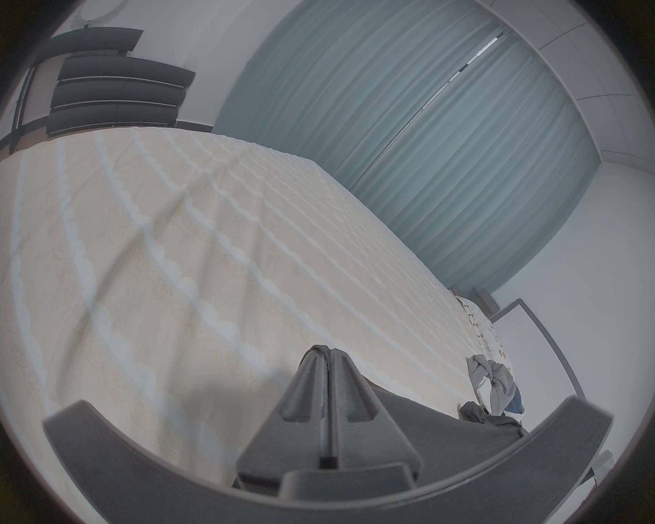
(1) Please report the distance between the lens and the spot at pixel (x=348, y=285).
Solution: 321 mm
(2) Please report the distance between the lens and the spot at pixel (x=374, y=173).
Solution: 1283 mm
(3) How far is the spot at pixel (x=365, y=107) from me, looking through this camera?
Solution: 1081 mm
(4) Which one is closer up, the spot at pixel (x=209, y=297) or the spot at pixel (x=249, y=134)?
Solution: the spot at pixel (x=209, y=297)
